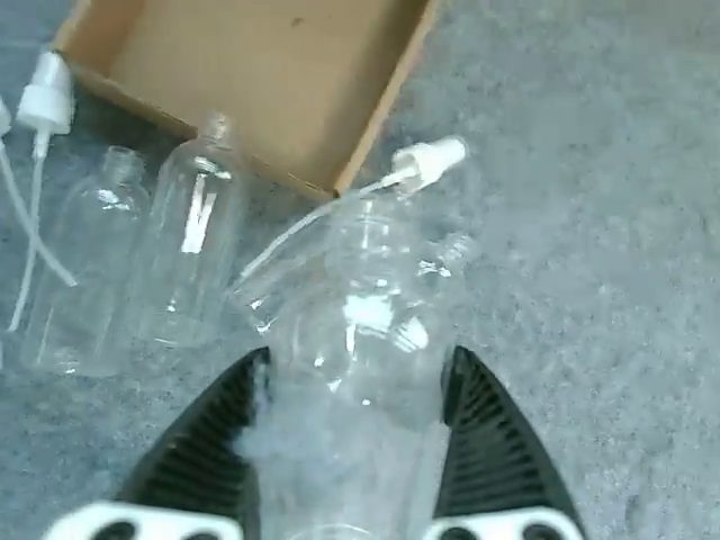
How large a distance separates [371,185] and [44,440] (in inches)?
8.42

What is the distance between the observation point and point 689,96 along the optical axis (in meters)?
0.33

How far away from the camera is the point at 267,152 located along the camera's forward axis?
282 millimetres

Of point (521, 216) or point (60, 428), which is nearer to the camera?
point (60, 428)

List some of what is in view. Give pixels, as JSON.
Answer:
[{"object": "clustered bottles", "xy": [360, 316]}]

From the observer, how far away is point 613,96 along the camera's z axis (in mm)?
323

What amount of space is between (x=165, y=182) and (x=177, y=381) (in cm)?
10.3

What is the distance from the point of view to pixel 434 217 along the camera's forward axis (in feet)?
0.97

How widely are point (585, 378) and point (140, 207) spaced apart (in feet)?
0.89

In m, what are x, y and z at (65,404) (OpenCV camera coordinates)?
(-0.154, 0.067, 0.255)

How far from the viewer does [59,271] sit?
0.855 feet

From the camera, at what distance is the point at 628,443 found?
11.96 inches

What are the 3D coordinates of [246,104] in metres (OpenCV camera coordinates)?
(-0.070, -0.092, 0.282)

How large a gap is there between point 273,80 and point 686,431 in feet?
1.06

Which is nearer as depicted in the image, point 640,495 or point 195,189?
point 195,189

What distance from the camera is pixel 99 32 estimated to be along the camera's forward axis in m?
0.25

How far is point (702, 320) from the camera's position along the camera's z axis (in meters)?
0.32

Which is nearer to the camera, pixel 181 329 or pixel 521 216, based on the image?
pixel 181 329
